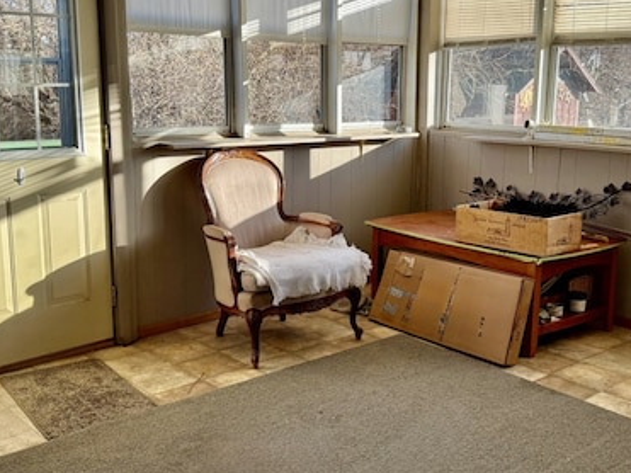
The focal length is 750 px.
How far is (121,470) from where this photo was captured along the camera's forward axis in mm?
2734

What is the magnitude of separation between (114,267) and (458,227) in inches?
72.9

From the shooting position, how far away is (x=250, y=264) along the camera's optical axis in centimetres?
365

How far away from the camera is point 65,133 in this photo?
3.68 metres

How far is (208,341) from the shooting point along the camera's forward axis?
4.08m

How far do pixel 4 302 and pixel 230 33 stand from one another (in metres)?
1.86

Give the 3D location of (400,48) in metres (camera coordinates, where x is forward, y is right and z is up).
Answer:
(5.14, 0.59, 1.30)

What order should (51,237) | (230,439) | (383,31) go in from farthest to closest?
(383,31)
(51,237)
(230,439)

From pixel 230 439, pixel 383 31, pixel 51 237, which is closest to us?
pixel 230 439

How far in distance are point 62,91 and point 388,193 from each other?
2360 millimetres

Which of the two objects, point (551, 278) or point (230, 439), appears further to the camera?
point (551, 278)

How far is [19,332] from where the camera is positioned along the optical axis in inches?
144

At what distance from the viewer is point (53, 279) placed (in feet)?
12.2

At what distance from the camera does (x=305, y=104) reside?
470cm

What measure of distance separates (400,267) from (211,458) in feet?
6.11

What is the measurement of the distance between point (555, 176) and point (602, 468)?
86.1 inches

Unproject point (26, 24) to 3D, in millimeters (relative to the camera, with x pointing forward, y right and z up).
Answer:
(3479, -1333, 978)

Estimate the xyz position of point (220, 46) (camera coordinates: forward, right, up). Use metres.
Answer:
(4.21, -0.53, 1.07)

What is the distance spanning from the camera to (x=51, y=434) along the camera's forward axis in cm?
302

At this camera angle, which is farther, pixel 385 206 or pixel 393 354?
pixel 385 206

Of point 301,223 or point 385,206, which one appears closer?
point 301,223

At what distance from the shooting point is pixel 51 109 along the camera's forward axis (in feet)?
11.9

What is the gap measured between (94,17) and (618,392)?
302 cm
